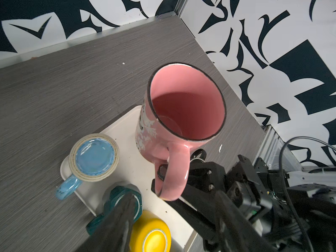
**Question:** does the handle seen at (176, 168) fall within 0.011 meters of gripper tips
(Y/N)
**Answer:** N

